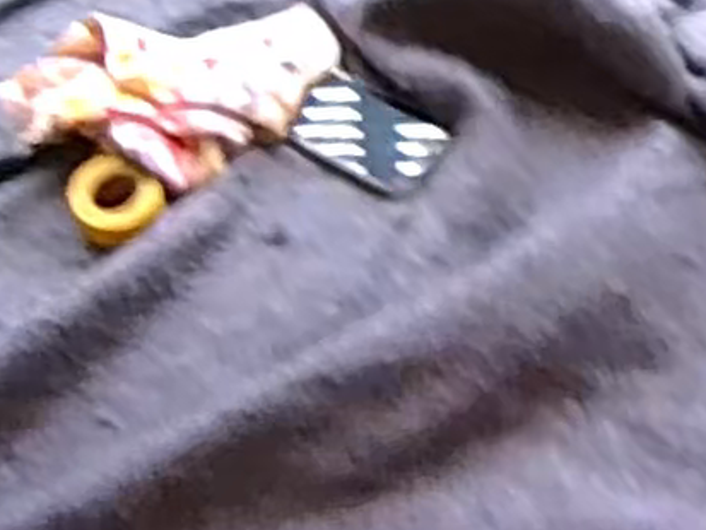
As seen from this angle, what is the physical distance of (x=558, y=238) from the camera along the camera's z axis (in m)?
0.881

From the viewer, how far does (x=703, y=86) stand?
0.949 metres

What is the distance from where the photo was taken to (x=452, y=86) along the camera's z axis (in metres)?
0.986

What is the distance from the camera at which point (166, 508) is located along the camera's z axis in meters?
0.795

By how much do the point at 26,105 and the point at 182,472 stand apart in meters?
0.362

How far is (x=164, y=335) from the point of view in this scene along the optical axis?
2.945 ft

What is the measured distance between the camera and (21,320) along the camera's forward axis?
90.3 centimetres

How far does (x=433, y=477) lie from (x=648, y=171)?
28.5cm

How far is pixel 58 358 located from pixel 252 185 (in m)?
0.202

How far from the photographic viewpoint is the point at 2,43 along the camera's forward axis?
3.595ft

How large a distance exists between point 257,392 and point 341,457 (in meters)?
0.072

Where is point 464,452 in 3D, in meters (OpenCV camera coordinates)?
(0.076, 0.128, 0.833)

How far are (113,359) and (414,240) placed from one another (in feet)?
0.782

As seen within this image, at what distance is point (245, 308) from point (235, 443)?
13.4cm

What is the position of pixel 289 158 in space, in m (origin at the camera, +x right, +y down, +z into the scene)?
(-0.050, -0.084, 0.988)

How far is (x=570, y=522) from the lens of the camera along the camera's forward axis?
78.9cm

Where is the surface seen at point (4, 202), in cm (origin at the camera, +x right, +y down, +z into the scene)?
(-27.2, -4.8, 96.5)

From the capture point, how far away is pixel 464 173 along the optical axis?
3.136ft
